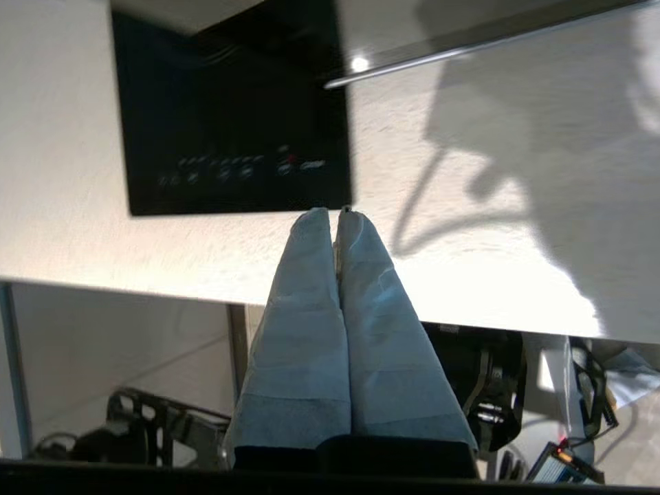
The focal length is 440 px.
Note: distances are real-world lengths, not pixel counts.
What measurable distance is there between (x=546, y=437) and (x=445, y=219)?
74.8 cm

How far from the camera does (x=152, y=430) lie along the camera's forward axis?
596 millimetres

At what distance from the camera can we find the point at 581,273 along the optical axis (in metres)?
0.333

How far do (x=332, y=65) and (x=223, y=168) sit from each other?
0.513 ft

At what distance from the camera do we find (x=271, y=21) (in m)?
0.410

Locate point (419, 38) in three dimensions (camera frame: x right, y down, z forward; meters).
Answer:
(0.069, -0.166, 0.359)

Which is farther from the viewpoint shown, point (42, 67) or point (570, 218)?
point (42, 67)

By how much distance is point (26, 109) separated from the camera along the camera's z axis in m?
0.626

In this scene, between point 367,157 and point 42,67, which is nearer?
point 367,157

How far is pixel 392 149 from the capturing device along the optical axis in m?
0.383

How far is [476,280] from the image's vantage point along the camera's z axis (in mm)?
367

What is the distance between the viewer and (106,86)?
53.6 centimetres

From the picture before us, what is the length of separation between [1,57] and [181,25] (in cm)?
39.6

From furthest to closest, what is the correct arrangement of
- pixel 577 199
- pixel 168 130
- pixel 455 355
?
pixel 455 355 → pixel 168 130 → pixel 577 199

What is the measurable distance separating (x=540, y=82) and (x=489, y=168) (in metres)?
0.067

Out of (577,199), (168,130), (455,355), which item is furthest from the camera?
(455,355)

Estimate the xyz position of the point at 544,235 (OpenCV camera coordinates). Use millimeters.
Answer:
(156, -9, 340)

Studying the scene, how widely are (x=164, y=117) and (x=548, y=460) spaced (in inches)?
35.50

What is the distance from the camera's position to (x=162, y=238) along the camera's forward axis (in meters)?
0.529

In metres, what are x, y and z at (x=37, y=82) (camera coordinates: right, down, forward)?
(-0.427, -0.241, 0.604)

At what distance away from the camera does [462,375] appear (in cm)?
96.9

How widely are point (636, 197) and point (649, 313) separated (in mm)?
79
